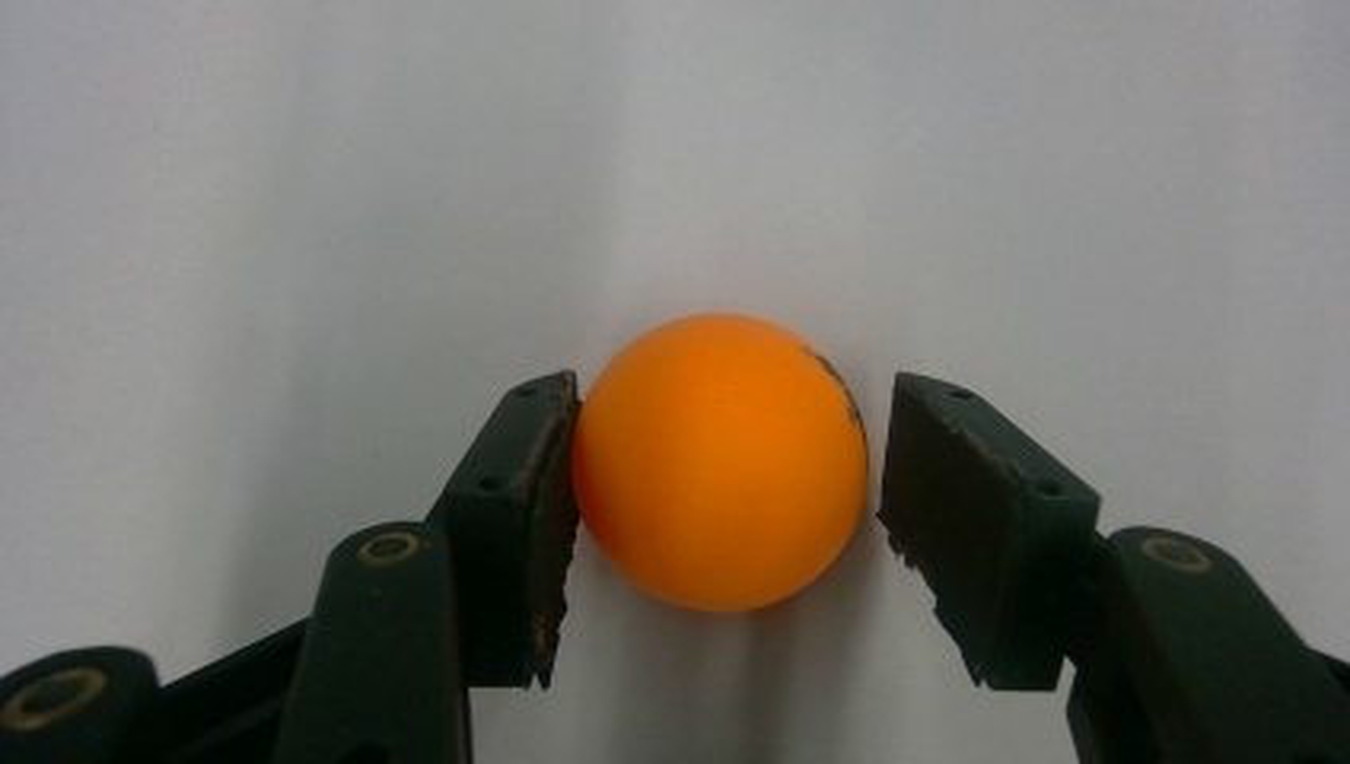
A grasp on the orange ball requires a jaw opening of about 3.4 cm.
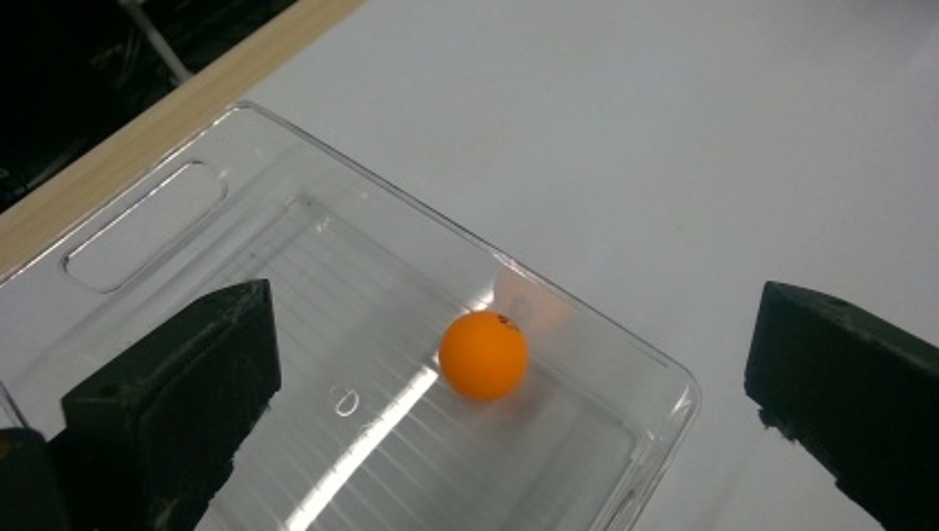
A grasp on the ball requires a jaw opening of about 3.9 cm.
